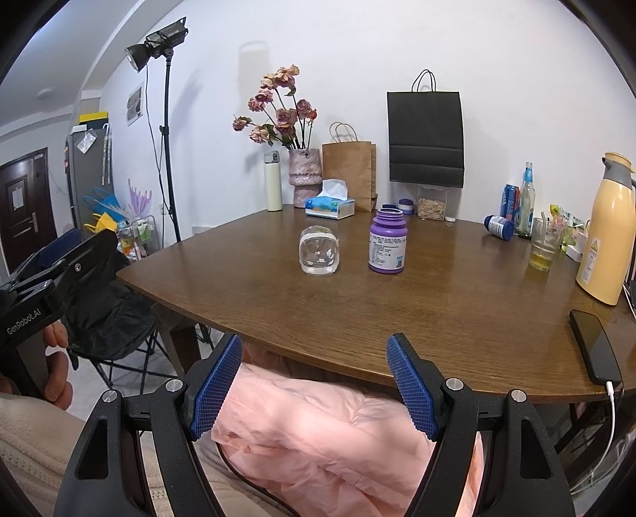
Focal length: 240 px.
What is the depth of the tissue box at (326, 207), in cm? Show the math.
True size ≈ 16.2 cm
Edges: (305, 206), (354, 209)
Size in pixels = √((354 − 305)² + (209 − 206)²) = 49 px
Depth = focal length × true size / size in pixels = 240 × 16.2 / 49 = 79.3 cm
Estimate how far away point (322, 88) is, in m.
0.806
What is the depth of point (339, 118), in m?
0.838
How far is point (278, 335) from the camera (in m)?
0.262
